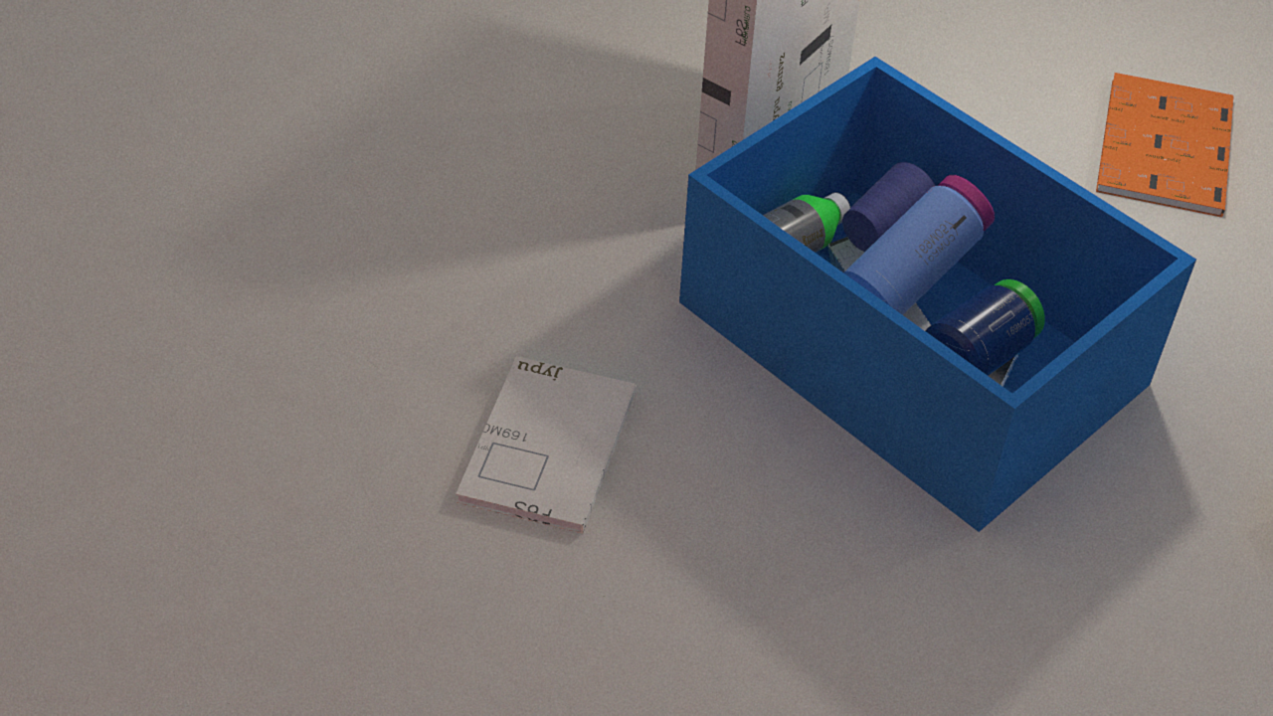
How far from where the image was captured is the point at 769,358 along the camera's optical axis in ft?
5.646

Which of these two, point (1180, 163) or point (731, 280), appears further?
point (1180, 163)

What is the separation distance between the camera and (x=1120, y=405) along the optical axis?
1704 mm

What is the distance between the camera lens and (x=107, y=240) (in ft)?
5.976

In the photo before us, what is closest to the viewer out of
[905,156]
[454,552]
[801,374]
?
[454,552]

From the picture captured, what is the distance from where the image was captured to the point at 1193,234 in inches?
74.02

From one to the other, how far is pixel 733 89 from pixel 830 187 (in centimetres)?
16.4

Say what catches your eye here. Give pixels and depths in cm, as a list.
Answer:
- cup [885,204]: 173.2 cm

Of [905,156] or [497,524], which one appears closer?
[497,524]

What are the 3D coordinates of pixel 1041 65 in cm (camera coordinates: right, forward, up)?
(46.0, 205.8, 33.2)

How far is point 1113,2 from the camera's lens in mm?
2142

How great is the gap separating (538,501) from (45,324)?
0.526 m

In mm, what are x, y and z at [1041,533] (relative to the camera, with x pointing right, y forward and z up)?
(361, 1614, -156)

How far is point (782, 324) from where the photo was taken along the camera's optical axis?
1676 millimetres

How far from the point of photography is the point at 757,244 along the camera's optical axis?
5.377ft

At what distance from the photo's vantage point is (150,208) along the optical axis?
185.4 centimetres

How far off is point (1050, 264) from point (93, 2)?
3.673 ft

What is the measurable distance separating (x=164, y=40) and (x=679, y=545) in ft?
2.918
